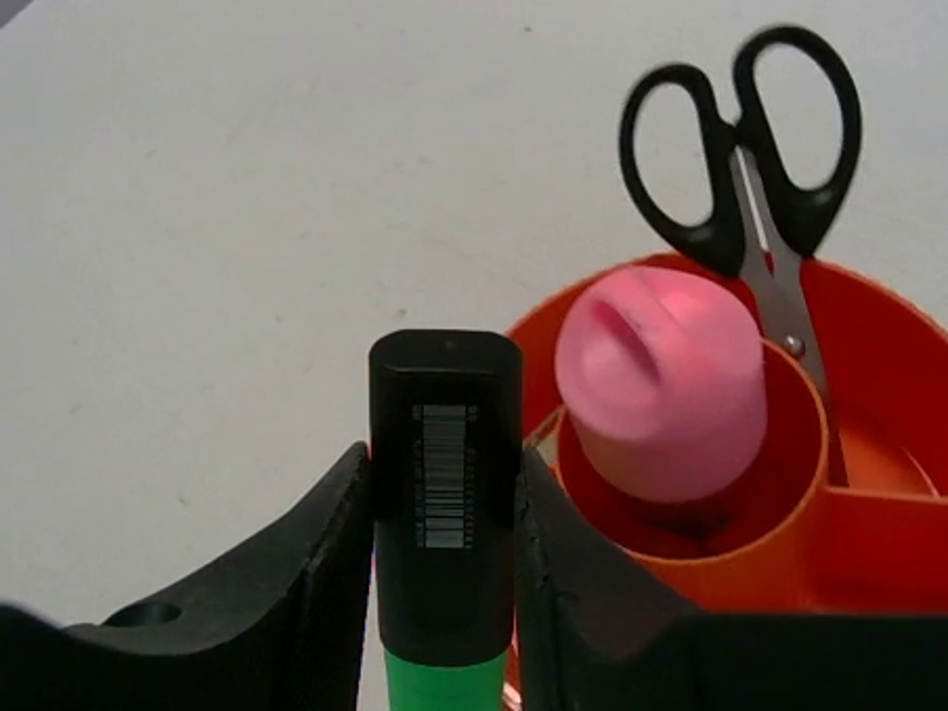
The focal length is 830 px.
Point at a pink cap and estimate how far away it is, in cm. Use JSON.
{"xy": [659, 357], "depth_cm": 15.5}
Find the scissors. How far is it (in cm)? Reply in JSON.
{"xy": [785, 214], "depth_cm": 22.4}
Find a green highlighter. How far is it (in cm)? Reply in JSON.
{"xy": [445, 389], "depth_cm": 12.7}
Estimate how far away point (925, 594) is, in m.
0.223
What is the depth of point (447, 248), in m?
0.410
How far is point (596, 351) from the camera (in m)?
0.164
